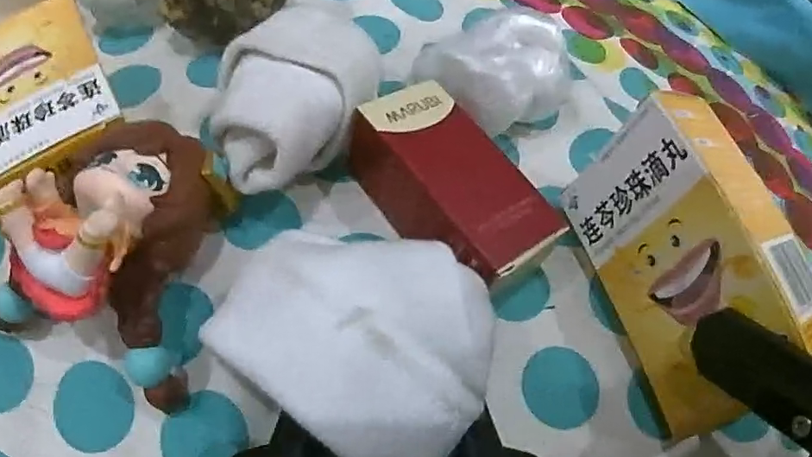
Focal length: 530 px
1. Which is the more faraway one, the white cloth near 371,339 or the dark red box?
The dark red box.
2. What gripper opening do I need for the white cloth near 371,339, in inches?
2.2 in.
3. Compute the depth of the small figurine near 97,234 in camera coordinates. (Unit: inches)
3.7 in.
